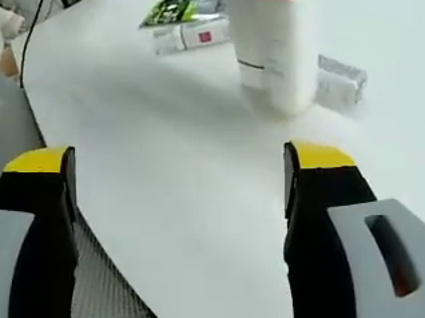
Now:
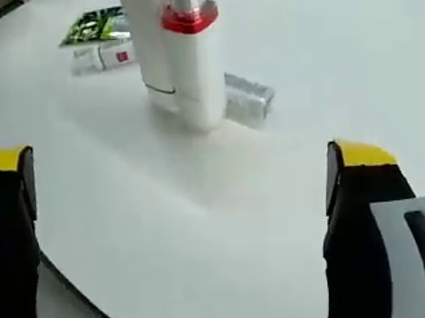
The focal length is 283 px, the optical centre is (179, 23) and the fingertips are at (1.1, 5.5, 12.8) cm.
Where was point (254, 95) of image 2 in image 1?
[346, 77]
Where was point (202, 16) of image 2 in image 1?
out of view
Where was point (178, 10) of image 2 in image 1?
out of view
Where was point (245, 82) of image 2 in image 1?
[337, 63]
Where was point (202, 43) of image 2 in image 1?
[298, 11]
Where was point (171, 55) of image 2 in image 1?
[264, 24]
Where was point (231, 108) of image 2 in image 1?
[322, 92]
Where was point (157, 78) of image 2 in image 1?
[248, 50]
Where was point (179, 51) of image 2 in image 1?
[274, 19]
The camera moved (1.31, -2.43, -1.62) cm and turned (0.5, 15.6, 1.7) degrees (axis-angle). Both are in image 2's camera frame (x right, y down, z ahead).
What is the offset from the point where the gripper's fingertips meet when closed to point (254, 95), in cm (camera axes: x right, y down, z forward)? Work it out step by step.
In image 1: (346, 77)
Lens distortion: too large to triangulate
Depth by eye ≈ 26.7 cm
Right of the camera ≈ 7.4 cm
Down from the camera ≈ 7.1 cm
Offset = (right, down, depth) - fingertips = (7.4, 7.1, 26.7) - (1.1, 5.5, 12.8) = (6.3, 1.6, 13.9) cm
Between the fingers? no
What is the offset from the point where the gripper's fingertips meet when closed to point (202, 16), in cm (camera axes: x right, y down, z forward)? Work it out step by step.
In image 1: out of view, so can't triangulate
Depth by eye ≈ 21.2 cm
Right of the camera = (x - centre x) * depth / focal length = (202 - 179) * 21.2 / 283 = 1.7 cm
Down from the camera = (y - centre y) * depth / focal length = (16 - 23) * 21.2 / 283 = -0.5 cm
Offset = (right, down, depth) - fingertips = (1.7, -0.5, 21.2) - (1.1, 5.5, 12.8) = (0.6, -6.0, 8.4) cm
Between the fingers? no
